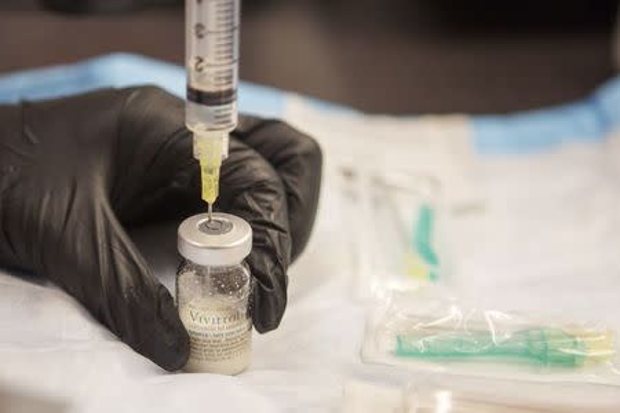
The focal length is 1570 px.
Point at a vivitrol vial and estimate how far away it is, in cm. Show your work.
Pixel: (215, 292)
Opposite edges: (212, 215), (219, 373)
Apparent size = √((219 - 212)² + (373 - 215)²) = 158 px
Real size ≈ 4.5 cm
Distance = focal length · real size / apparent size = 1570 · 4.5 / 158 = 44.7 cm
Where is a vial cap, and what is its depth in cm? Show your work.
Pixel: (215, 240)
Opposite edges: (178, 238), (251, 240)
Apparent size = √((251 - 178)² + (240 - 238)²) = 73 px
Real size ≈ 2.0 cm
Distance = focal length · real size / apparent size = 1570 · 2.0 / 73 = 43.0 cm
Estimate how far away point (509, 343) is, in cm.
46.6
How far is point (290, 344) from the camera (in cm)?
47.9
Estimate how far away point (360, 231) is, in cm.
55.8
